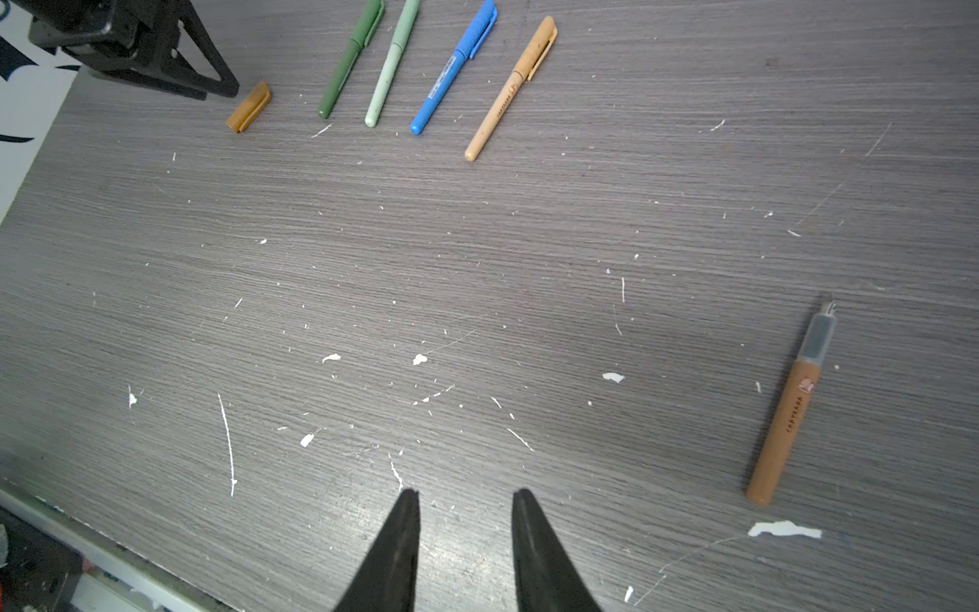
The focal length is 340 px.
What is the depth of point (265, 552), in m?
0.25
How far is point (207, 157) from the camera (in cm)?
37.0
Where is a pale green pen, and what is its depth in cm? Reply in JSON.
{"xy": [406, 22], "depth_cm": 33.5}
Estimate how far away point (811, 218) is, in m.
0.22
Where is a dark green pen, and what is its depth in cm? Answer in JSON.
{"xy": [358, 43], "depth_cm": 34.7}
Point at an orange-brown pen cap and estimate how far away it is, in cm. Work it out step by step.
Pixel: (239, 120)
Edges: (232, 129), (268, 87)
Size in the image = sqrt((268 - 232)^2 + (129 - 87)^2) = 55 px
Actual size ≈ 5.6 cm
Distance from the camera = focal length * actual size / size in the image = 340 * 5.6 / 55 = 34.6 cm
